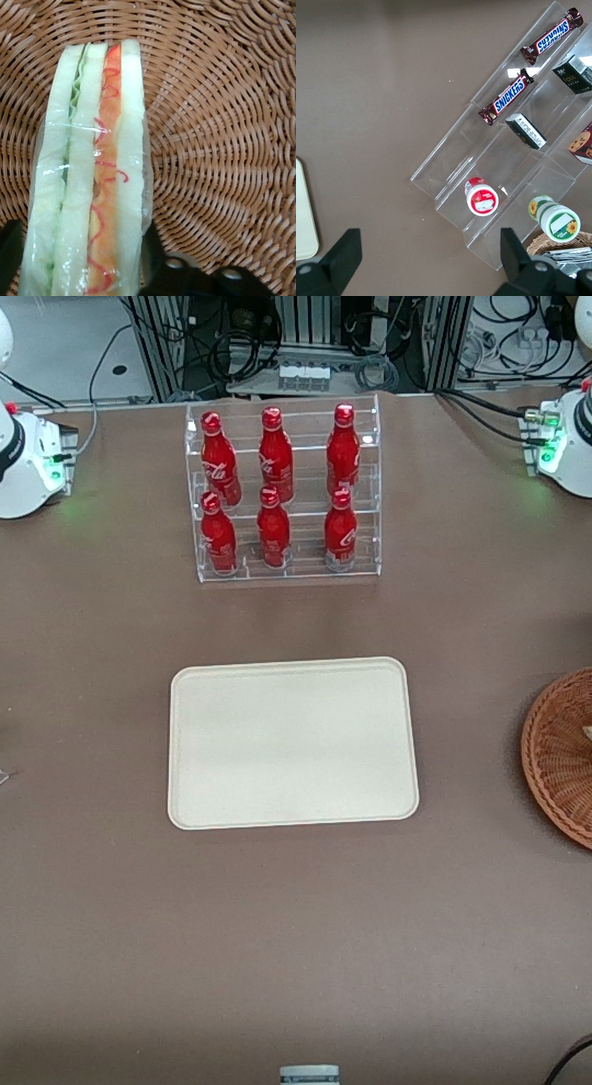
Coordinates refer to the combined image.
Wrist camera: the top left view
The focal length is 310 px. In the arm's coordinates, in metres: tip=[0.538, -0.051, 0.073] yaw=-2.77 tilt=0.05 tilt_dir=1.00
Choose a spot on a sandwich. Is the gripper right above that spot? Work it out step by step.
Sandwich: at (87, 202)
Spot straight below the gripper: (82, 233)
Gap right in the picture ≈ 0.006 m
Gap up in the picture ≈ 0.030 m
Picture right, in the arm's axes = (cos(yaw), sin(yaw)) = (cos(-2.77), sin(-2.77)) = (-0.932, -0.363)
Picture up, in the arm's axes = (-sin(yaw), cos(yaw)) = (0.363, -0.932)
Move = gap right · picture right + gap up · picture up = 0.006 · (-0.932, -0.363) + 0.030 · (0.363, -0.932) = (0.005, -0.030) m
Goal = tip + move = (0.538, -0.051) + (0.005, -0.030) = (0.543, -0.081) m
Length of the move = √(0.005² + (-0.030)²) = 0.030 m
Lined up (within 0.02 m)? 0.030 ≥ 0.02, so no
